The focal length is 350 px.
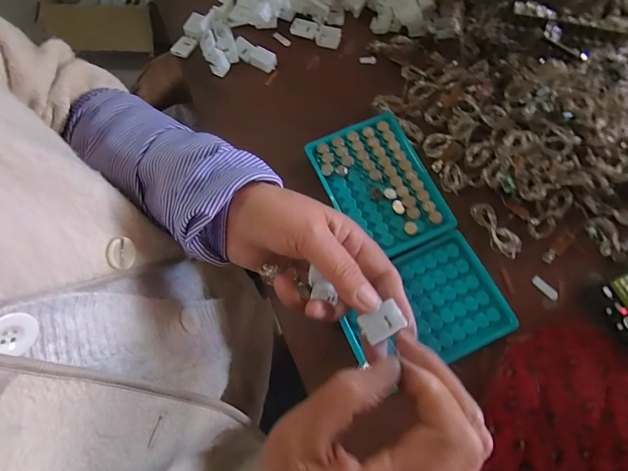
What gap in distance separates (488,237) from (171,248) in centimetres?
28.5

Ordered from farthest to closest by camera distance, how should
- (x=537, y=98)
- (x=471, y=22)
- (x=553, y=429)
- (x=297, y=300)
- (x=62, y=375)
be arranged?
(x=471, y=22) → (x=537, y=98) → (x=553, y=429) → (x=297, y=300) → (x=62, y=375)

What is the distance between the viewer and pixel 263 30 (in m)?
0.408

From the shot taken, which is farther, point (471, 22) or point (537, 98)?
point (471, 22)

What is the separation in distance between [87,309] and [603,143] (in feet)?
1.430

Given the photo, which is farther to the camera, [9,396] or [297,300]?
[297,300]

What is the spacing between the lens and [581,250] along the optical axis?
31.7 centimetres

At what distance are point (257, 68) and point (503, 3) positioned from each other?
26.3 centimetres

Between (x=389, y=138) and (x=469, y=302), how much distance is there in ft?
0.553

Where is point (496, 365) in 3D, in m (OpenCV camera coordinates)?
(0.150, 0.107, 0.289)

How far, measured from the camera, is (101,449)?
7.33 inches

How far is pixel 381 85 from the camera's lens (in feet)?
1.231

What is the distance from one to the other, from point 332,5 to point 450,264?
32.1 centimetres

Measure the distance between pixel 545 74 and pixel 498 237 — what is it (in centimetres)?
15.0

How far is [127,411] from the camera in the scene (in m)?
0.203

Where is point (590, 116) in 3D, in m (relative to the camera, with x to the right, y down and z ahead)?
(0.241, -0.104, 0.306)

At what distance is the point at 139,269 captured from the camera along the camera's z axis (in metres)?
0.260

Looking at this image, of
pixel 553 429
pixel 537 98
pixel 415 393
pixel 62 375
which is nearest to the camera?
pixel 415 393

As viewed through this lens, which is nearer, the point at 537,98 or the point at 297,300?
the point at 297,300

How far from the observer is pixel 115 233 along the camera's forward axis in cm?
23.8

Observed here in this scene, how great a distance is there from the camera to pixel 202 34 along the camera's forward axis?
0.401m

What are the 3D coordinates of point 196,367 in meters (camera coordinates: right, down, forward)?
(-0.092, 0.103, 0.275)

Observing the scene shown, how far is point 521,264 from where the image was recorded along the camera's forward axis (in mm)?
324
